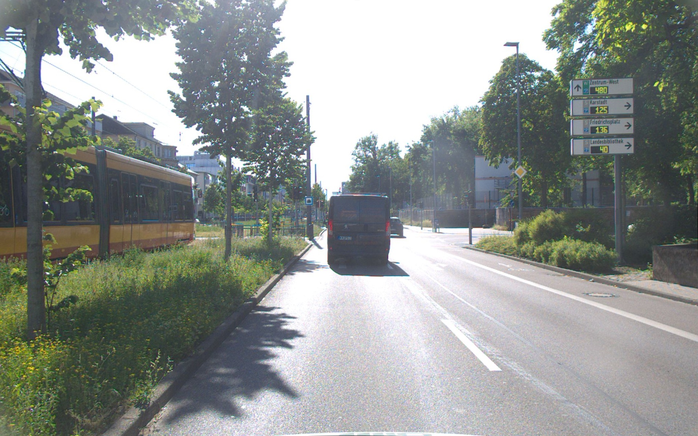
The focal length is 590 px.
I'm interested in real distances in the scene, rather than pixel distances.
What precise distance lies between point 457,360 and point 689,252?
8880 mm

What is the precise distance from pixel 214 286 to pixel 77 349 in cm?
486

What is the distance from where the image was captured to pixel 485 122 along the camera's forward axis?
29.5m

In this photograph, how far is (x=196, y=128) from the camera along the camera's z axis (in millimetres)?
15308

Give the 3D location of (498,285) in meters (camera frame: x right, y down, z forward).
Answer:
(3.30, 1.56, 13.49)

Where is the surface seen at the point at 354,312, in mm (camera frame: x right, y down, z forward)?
(7, 1496, 9399)

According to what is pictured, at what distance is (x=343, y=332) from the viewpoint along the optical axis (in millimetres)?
7805

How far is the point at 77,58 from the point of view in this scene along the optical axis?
228 inches

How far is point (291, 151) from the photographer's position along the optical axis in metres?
24.5

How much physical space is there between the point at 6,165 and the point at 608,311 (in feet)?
28.6

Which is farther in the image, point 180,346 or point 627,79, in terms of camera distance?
point 627,79

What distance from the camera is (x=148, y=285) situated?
32.8 feet

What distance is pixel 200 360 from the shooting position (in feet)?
19.7

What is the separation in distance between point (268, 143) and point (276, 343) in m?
18.1

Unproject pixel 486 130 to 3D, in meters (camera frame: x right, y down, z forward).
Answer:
(6.37, -3.87, 28.44)

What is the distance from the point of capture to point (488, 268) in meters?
18.1

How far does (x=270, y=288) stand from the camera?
38.8 feet

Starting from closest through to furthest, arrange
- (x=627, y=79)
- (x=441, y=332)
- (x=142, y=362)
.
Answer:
(x=142, y=362) → (x=441, y=332) → (x=627, y=79)

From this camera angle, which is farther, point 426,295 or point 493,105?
point 493,105

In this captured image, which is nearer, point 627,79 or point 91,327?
point 91,327

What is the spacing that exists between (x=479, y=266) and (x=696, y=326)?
1045 cm

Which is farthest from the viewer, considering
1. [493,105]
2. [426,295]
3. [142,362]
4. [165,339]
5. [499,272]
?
[493,105]

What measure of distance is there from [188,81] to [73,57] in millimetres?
9237
